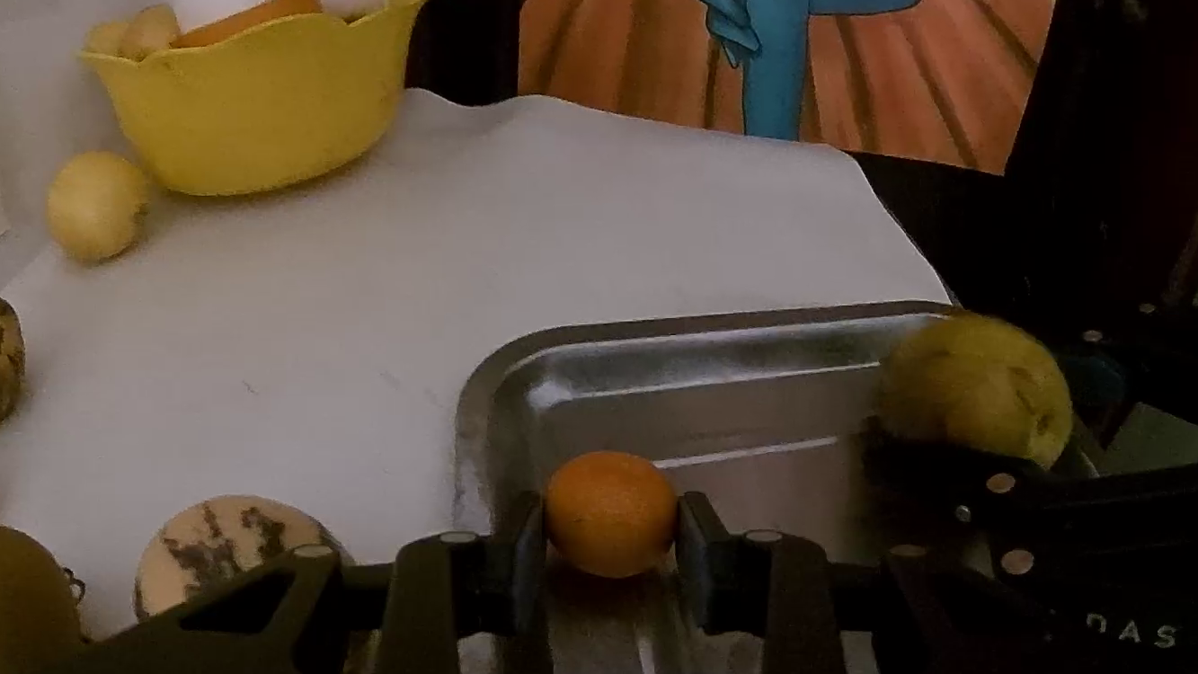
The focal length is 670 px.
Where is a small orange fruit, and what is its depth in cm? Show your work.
Pixel: (611, 512)
Edges: (610, 450), (610, 578)
Apparent span = 578 - 450 = 128 px
Real span ~ 3.0 cm
Distance = focal length * real span / apparent span = 670 * 3.0 / 128 = 15.7 cm
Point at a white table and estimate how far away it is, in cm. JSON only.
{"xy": [425, 247], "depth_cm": 29.0}
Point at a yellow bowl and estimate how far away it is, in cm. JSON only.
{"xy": [263, 112], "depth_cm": 27.2}
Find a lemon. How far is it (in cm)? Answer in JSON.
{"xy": [97, 207], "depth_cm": 24.4}
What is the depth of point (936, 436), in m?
0.16
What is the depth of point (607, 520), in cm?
14.4
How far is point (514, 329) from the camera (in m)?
0.25
